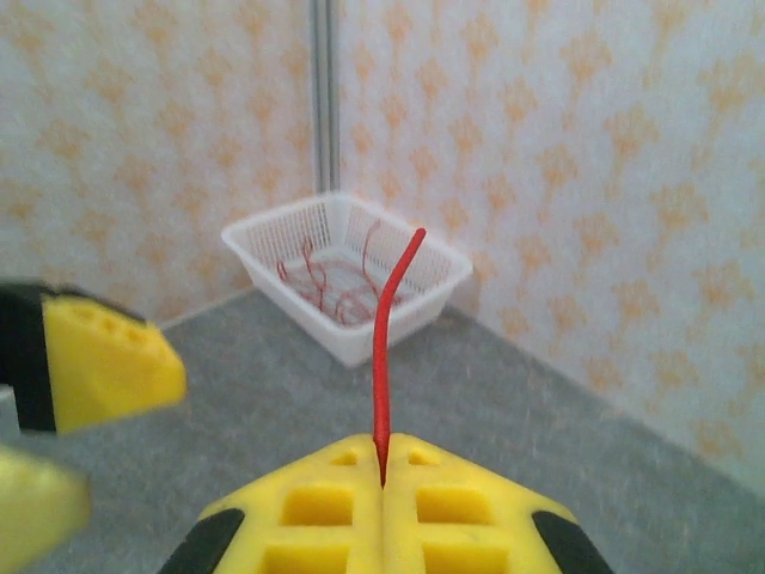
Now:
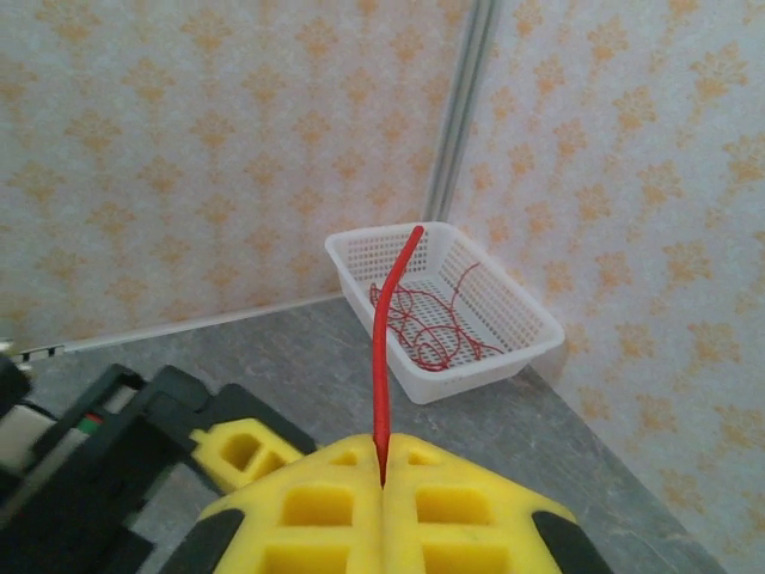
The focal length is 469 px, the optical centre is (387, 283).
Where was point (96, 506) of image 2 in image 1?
moved
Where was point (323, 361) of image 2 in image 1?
[249, 352]
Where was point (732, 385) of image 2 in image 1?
[618, 265]
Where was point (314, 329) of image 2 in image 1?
[233, 324]
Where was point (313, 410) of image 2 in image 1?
[250, 400]
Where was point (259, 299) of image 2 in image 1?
[168, 311]
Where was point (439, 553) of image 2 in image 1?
on the gripper
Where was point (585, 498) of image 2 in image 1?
[524, 405]
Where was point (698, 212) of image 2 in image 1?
[555, 117]
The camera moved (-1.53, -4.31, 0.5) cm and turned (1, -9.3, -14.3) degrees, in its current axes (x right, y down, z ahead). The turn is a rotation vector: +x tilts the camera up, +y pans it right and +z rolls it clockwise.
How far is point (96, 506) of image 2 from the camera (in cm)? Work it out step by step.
In image 1: it moved, so can't triangulate
Depth by eye: about 14.1 cm
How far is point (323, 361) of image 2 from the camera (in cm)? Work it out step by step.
In image 1: (249, 352)
Lens distortion: small
Corrected for the turn = (249, 352) rotated by (-1, 9.3, 14.3) degrees = (315, 332)
Parallax in y = 332 - 361 = -29 px
Pixels from centre = 332 - 283 = 49 px
Depth = (focal length * move down - pixels from centre * move ahead) / parallax = (469 * (-4.31) - 49 * 0.5) / (-29) = (-2021.39 - 24.5) / (-29) = -2045.89 / (-29) = 70.5 cm
